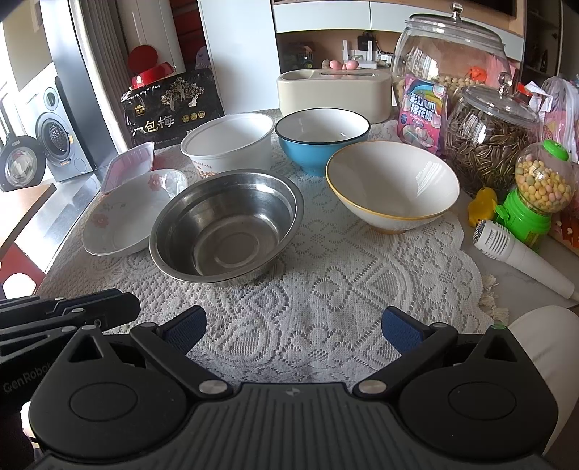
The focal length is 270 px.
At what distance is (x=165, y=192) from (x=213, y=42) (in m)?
1.506

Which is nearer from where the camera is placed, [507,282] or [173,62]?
[507,282]

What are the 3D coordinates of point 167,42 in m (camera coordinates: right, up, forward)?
(-0.792, 1.264, 1.204)

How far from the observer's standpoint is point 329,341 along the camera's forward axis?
226mm

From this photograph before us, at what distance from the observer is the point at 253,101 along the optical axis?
1600 mm

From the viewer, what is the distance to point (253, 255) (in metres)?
0.303

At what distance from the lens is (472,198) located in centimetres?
33.3

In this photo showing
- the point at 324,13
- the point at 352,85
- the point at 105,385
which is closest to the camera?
the point at 105,385

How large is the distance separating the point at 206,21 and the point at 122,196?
1.525 metres

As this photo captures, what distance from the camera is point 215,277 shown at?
22.8cm

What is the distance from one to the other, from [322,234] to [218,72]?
1.666 metres

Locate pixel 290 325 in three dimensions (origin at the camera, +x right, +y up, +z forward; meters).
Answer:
(-0.002, -0.076, 0.241)

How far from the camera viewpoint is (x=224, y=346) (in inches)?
9.15

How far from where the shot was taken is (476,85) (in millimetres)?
287

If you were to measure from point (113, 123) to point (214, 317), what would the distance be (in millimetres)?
1593

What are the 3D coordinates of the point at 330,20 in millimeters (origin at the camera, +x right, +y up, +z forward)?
(218, 1308, 1169)

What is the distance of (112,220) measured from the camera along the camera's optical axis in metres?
0.368

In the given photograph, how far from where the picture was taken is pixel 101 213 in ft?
1.177

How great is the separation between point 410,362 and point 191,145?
1.346 ft

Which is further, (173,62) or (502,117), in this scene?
(173,62)

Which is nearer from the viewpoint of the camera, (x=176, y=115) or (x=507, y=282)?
(x=507, y=282)

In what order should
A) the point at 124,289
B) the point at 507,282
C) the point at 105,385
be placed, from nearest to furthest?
the point at 105,385 < the point at 507,282 < the point at 124,289

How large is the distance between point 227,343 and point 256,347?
28 millimetres
